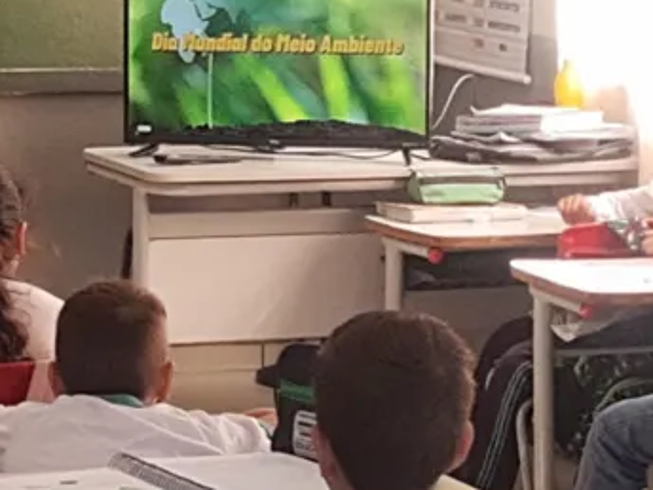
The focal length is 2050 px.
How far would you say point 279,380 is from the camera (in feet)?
8.71

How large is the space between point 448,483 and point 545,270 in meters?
1.74

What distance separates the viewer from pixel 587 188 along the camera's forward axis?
5.25 meters

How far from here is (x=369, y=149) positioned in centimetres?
531

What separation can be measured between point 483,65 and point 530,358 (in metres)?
1.56

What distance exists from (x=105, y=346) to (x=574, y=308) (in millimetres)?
1581

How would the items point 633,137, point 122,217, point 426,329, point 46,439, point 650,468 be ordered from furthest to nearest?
point 122,217
point 633,137
point 650,468
point 46,439
point 426,329

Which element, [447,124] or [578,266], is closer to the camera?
[578,266]

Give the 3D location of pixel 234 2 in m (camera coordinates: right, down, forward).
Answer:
(-0.24, -0.62, 5.25)

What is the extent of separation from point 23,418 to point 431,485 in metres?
0.68

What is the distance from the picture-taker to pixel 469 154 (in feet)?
17.2

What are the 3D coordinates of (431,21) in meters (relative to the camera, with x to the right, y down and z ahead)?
(0.27, -0.57, 5.31)

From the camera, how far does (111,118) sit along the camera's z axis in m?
6.12

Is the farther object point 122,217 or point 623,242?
point 122,217

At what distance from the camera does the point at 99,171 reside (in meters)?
5.33

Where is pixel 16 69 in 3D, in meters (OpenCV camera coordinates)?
(-0.91, -0.51, 5.97)

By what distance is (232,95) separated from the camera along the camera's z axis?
527 cm

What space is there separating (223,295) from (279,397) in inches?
106

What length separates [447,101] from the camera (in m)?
6.08

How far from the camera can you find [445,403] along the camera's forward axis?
2.22 meters

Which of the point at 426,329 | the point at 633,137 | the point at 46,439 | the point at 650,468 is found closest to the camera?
the point at 426,329

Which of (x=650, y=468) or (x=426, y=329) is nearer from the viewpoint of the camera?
(x=426, y=329)

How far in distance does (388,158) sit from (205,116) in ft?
1.59
